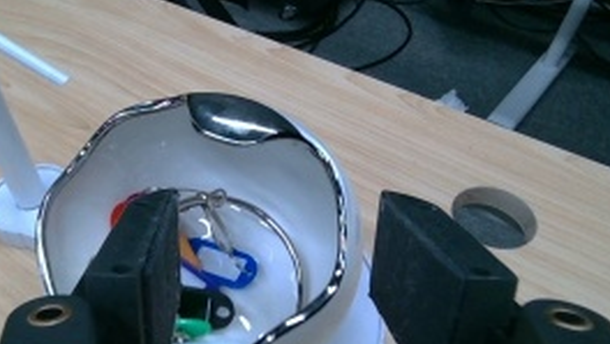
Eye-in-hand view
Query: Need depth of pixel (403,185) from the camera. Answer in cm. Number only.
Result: 34.1
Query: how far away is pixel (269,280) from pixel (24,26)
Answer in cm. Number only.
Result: 38.0
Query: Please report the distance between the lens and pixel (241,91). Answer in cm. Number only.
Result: 40.5
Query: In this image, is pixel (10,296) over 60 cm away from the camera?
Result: no
